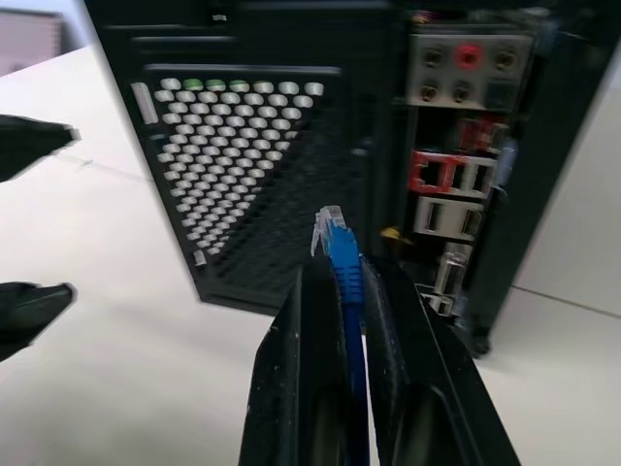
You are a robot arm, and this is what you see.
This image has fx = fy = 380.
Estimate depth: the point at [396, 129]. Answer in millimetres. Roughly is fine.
151 millimetres
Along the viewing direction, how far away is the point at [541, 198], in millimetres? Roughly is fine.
153 millimetres
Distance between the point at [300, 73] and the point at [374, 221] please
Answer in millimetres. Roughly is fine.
76 millimetres
